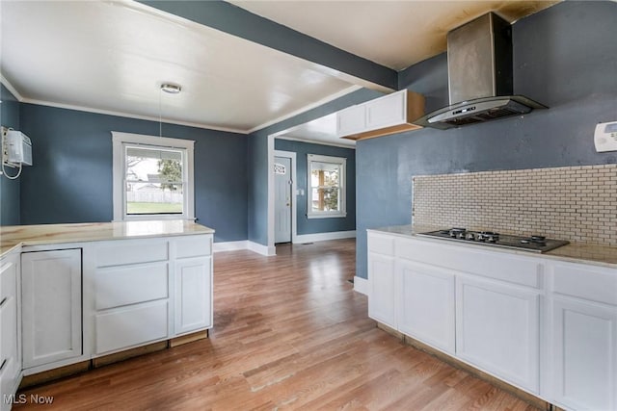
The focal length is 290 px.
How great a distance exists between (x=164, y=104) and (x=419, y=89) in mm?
3607

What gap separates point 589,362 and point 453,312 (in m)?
0.67

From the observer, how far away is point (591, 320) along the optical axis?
1.37m

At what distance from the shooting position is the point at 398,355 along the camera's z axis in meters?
2.12

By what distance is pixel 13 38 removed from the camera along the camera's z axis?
2.46m

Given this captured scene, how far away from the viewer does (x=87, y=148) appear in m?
4.59

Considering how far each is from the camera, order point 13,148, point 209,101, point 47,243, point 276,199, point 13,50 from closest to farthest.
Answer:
point 47,243 → point 13,50 → point 13,148 → point 209,101 → point 276,199

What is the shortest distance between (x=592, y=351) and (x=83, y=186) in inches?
234

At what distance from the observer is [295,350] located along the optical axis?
7.13ft

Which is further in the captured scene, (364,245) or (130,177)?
(130,177)

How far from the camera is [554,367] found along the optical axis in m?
1.49

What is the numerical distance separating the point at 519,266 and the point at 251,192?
522 cm

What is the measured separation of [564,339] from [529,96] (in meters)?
1.69

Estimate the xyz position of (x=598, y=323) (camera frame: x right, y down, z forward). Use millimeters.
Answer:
(1363, 558, 1350)

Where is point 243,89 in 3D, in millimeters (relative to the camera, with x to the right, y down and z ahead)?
(-845, -1503, 3727)

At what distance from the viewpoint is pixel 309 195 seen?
7.28 m

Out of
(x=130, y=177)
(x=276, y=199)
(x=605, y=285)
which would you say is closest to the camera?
(x=605, y=285)

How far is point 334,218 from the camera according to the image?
25.3 ft

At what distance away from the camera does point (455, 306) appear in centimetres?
192

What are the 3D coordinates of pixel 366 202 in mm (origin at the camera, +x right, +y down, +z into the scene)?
(718, -36, 3531)

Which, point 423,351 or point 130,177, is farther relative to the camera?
point 130,177

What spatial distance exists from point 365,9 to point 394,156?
4.95 ft

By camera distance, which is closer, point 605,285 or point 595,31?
point 605,285
